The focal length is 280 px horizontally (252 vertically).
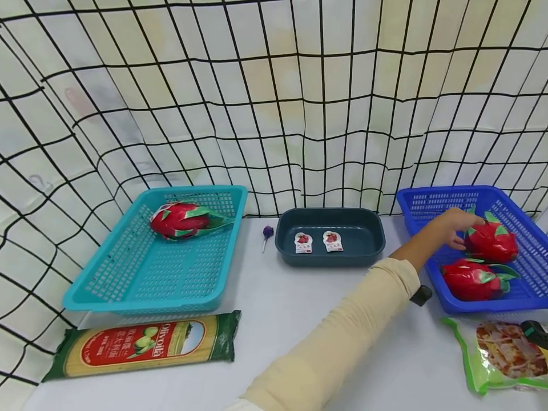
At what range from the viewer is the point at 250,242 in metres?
0.698

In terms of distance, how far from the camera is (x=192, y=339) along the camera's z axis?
1.658 ft

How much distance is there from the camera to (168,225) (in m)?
0.678

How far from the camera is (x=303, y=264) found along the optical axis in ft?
2.068

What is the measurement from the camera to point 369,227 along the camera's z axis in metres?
0.671

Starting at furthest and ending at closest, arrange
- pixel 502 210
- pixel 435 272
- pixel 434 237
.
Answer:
pixel 502 210
pixel 435 272
pixel 434 237

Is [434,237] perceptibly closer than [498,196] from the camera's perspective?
Yes

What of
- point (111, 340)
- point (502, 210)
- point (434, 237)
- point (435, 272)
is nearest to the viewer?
point (434, 237)

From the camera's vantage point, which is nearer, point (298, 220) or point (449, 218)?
point (449, 218)

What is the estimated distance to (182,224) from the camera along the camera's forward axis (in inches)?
26.83

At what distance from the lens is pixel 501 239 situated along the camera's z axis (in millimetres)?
494

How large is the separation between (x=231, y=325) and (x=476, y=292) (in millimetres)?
443

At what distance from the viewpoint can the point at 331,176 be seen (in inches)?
26.43

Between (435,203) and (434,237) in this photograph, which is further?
(435,203)

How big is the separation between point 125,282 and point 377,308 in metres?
0.519

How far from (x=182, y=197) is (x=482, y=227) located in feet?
2.330

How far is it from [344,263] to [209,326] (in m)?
0.303

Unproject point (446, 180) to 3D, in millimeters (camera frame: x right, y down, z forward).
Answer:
(427, -69, 631)

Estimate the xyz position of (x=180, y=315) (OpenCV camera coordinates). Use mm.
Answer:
(-176, 235, 573)

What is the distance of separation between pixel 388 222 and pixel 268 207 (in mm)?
323

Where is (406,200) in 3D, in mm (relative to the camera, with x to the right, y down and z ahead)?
(318, -13, 628)

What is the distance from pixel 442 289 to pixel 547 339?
0.484 ft

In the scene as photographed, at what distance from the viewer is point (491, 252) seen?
49.8 cm
